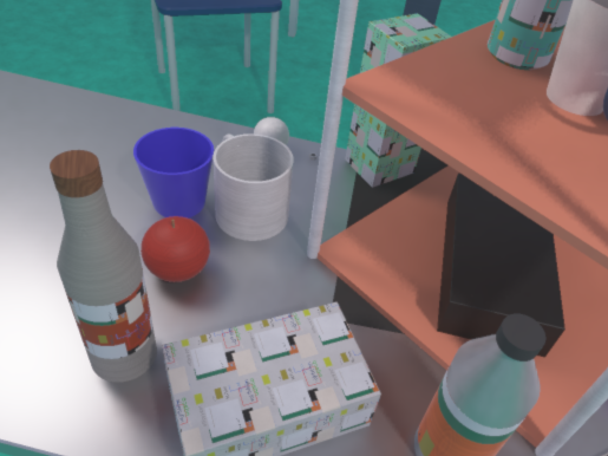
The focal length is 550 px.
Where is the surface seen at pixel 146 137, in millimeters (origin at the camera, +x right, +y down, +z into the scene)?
(-181, -105, 651)

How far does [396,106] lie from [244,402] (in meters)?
0.276

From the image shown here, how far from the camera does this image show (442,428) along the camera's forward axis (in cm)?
43.1

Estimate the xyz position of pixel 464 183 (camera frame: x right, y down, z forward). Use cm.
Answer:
(19.8, -5.5, 66.9)

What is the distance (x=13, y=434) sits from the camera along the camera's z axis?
47.8cm

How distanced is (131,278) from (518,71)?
0.411 meters

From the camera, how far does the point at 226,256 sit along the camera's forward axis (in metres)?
0.635

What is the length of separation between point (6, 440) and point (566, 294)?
0.579m

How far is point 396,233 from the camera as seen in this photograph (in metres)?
0.671

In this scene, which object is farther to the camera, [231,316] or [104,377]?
[231,316]

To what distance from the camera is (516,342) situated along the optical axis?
35.7 cm

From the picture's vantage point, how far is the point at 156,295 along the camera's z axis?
1.933 ft

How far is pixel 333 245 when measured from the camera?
0.648 metres

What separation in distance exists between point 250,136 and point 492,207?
0.980ft

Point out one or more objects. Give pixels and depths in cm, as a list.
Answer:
- cup [175, 158]: 68.7 cm
- bottle [481, 402]: 38.2 cm

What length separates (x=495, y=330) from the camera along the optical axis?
548 millimetres
